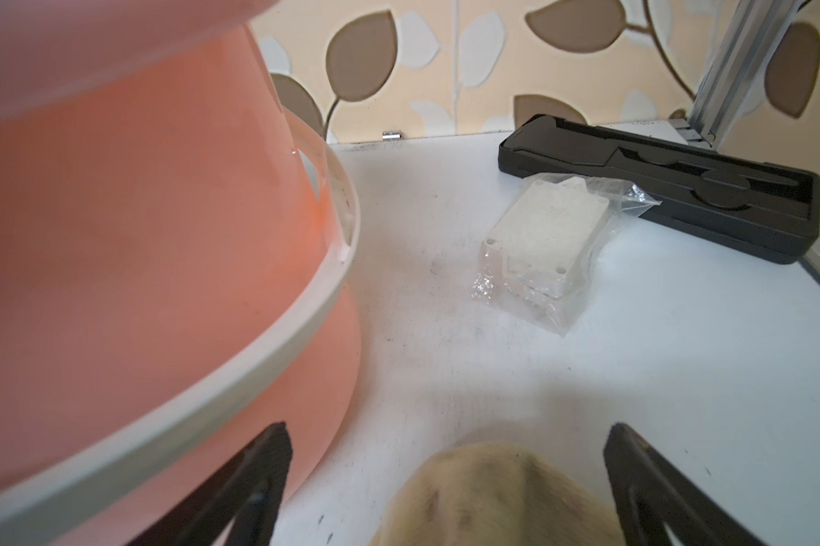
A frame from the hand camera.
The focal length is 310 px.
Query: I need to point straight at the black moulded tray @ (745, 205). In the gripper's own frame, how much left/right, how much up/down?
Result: 23.0 cm right / 2.5 cm up.
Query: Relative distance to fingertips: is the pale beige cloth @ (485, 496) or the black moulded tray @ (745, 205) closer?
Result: The pale beige cloth.
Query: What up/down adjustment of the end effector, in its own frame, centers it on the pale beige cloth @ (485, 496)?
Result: 4.3 cm down.
